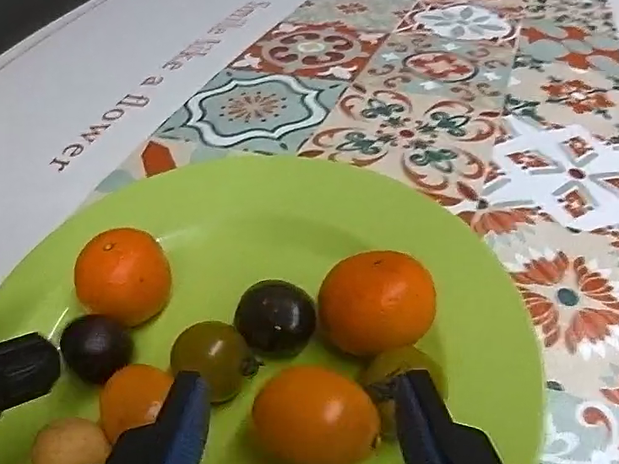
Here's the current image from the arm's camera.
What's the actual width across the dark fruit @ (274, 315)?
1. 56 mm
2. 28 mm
2.
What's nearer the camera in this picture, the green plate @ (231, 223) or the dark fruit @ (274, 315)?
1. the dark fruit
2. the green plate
1.
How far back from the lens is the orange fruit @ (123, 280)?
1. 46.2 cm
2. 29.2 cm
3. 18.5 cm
3.
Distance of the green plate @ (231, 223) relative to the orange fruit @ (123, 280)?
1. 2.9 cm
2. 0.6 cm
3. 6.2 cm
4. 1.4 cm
3.
